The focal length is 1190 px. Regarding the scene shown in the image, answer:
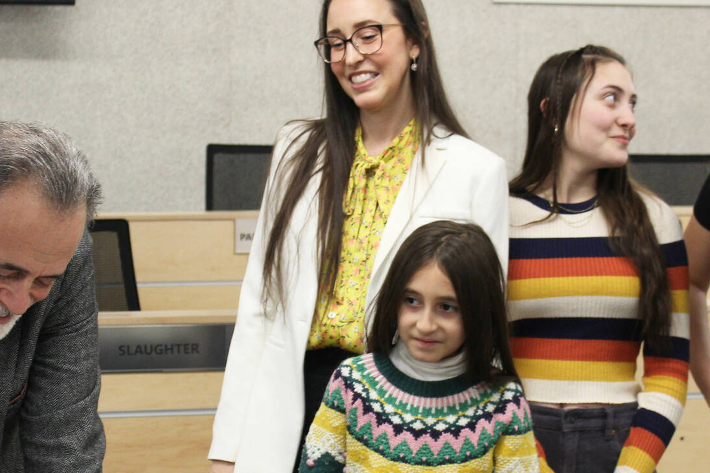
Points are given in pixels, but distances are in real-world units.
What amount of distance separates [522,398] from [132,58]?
4.44m

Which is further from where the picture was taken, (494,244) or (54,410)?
(494,244)

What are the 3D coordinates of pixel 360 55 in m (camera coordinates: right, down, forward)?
(0.01, -0.29, 1.91)

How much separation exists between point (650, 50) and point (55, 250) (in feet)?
17.1

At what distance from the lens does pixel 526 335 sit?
189cm

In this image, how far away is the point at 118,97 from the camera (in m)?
5.78

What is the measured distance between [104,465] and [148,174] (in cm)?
361

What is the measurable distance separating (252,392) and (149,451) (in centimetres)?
62

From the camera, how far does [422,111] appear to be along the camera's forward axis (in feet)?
6.41

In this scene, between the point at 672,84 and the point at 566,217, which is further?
the point at 672,84

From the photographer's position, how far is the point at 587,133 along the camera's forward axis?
195cm

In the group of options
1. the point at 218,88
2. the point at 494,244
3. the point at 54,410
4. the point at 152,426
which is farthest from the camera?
the point at 218,88

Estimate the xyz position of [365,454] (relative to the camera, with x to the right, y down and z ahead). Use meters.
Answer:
(0.01, 0.31, 1.66)

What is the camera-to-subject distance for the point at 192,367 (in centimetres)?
241

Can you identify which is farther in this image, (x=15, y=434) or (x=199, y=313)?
(x=199, y=313)

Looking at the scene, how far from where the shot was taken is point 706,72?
6.19 metres

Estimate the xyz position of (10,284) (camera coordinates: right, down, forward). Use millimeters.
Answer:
(-388, 54, 1345)

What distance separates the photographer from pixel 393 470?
5.37ft

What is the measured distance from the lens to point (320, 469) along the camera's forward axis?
1674 mm

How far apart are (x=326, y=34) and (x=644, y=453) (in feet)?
2.77

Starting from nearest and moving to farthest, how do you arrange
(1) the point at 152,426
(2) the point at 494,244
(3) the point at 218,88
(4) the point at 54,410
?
1. (4) the point at 54,410
2. (2) the point at 494,244
3. (1) the point at 152,426
4. (3) the point at 218,88

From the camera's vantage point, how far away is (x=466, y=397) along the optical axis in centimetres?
168

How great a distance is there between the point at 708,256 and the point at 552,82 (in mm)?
487
